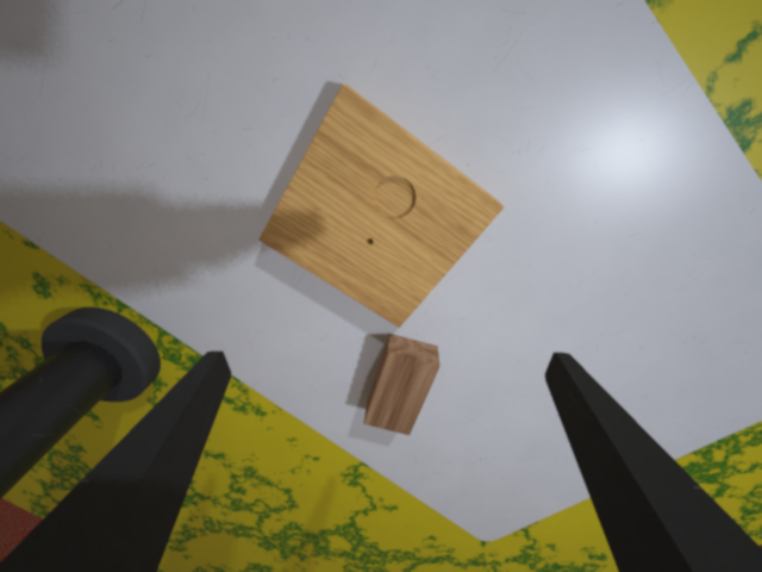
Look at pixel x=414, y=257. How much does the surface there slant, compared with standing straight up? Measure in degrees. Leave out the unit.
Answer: 90
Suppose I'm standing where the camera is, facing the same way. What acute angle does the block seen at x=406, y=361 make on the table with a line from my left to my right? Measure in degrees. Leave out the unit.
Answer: 75
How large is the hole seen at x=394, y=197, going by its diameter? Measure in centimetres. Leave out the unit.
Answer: 2.6
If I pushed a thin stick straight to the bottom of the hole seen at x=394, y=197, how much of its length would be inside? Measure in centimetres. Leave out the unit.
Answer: 0.3
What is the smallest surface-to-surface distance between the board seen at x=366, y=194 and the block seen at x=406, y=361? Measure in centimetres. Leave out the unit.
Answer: 1.7
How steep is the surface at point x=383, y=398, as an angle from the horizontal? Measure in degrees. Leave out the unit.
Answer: 0
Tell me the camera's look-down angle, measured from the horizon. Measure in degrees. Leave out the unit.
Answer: 63
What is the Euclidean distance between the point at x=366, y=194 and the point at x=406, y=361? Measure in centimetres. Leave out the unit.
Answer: 12.5
